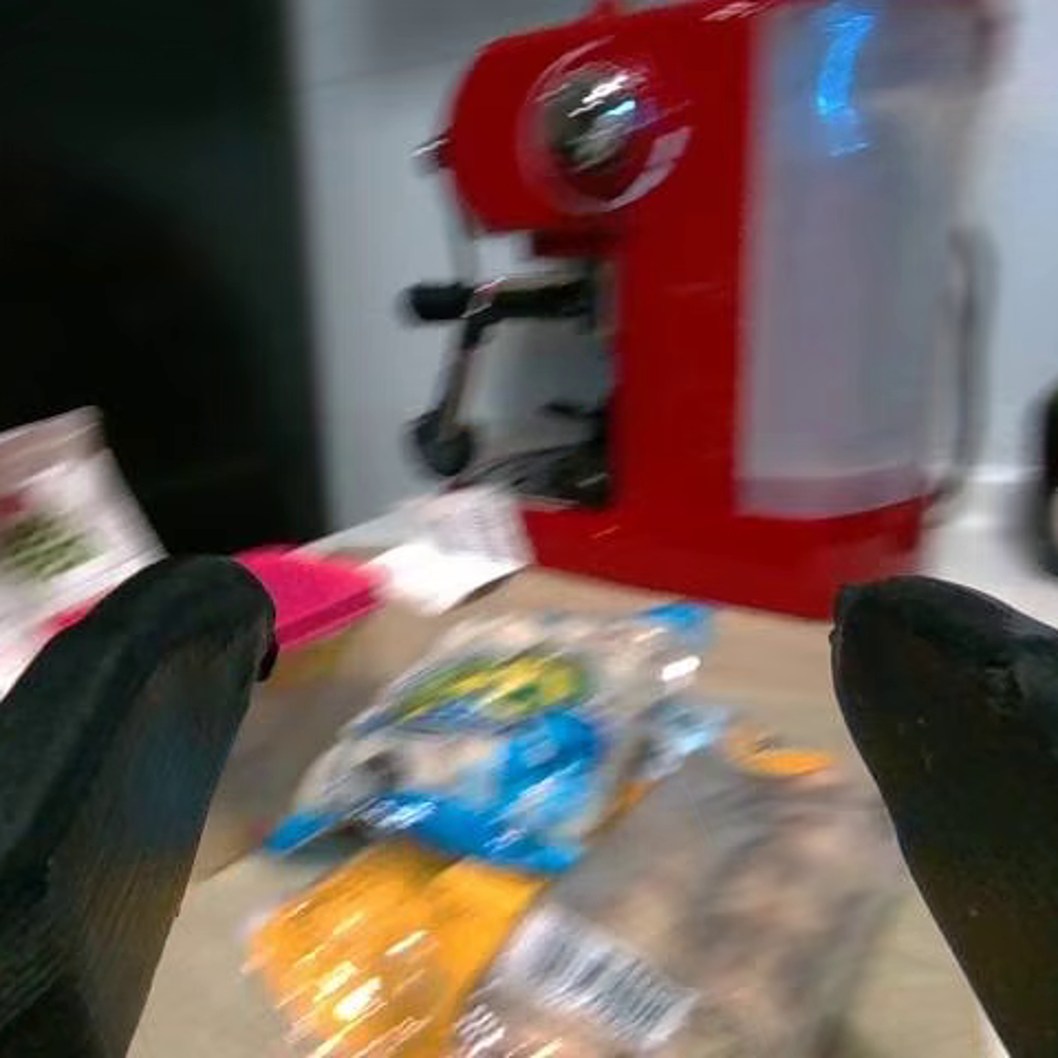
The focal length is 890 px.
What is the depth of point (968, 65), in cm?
38.8
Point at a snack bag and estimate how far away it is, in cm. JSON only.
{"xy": [501, 748], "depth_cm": 22.3}
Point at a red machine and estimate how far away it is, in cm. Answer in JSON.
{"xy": [735, 175], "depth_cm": 37.9}
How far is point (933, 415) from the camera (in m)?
0.428
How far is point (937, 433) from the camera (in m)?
0.440
